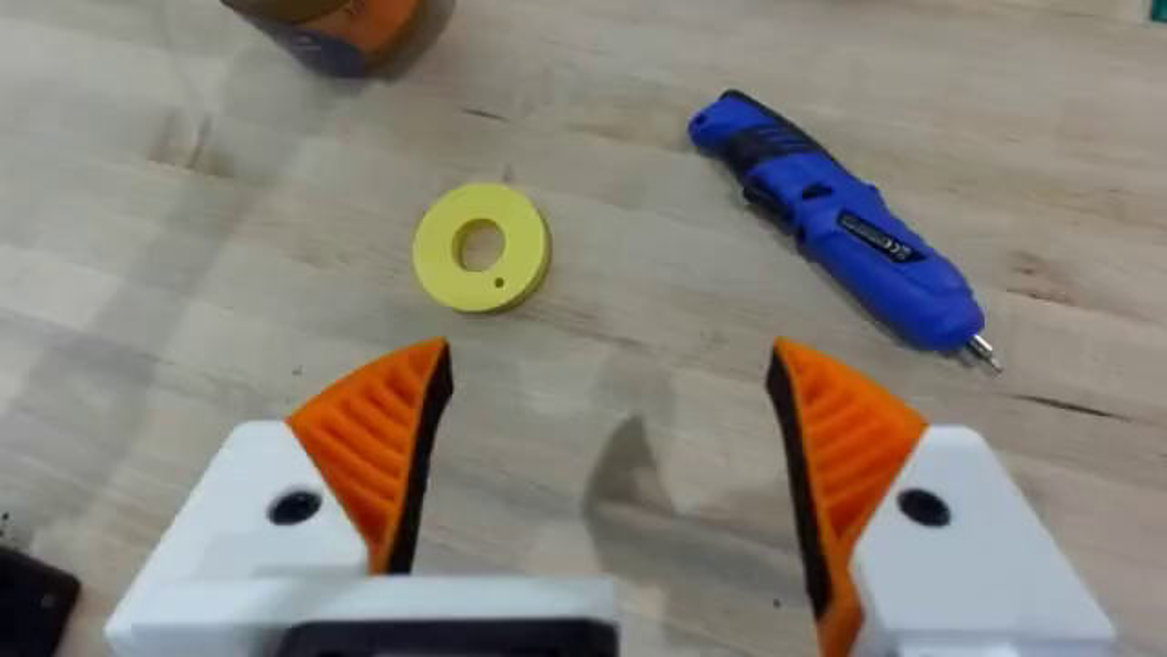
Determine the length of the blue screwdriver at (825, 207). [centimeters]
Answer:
Best guess, 23.2cm.
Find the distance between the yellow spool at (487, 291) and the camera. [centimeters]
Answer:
The camera is 42.9cm from the yellow spool at (487, 291).
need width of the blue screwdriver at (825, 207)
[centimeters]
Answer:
Roughly 5.1cm.
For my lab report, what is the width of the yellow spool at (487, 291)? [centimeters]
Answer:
9.3cm
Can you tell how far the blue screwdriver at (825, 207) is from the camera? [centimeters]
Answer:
It's roughly 38.5cm from the lens.
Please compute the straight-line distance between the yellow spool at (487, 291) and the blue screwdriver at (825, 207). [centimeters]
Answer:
~21.2cm
